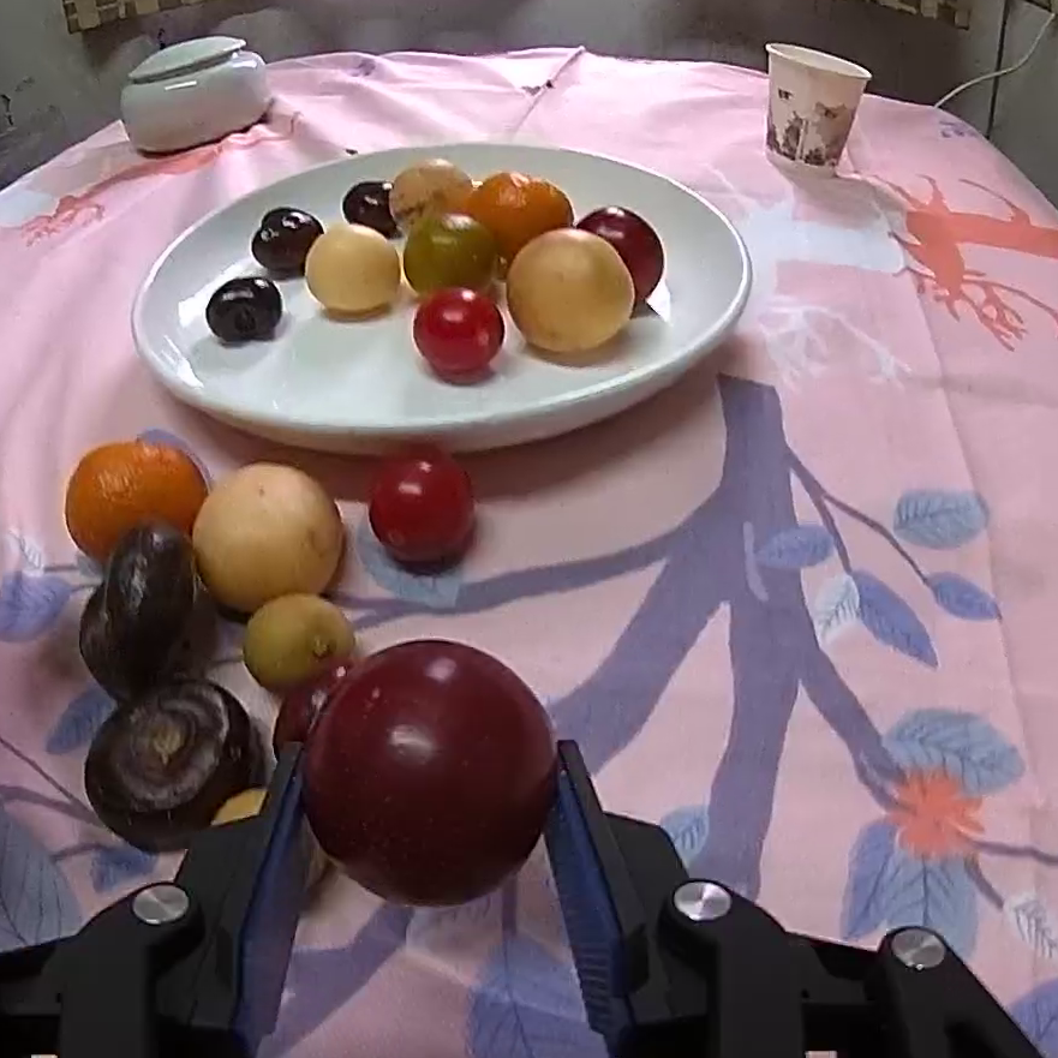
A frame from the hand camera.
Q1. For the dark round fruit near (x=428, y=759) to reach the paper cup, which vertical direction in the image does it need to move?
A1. Up

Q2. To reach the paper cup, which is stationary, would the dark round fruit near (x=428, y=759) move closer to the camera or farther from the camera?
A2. Farther

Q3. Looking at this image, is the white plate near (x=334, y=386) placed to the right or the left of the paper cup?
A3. Left

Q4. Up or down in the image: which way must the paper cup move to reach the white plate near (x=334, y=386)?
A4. Down

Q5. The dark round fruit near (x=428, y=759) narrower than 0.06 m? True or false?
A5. True

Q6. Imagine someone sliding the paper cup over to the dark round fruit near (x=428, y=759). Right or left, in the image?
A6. Left

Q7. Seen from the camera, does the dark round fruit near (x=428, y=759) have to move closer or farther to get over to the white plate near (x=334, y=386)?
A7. Farther

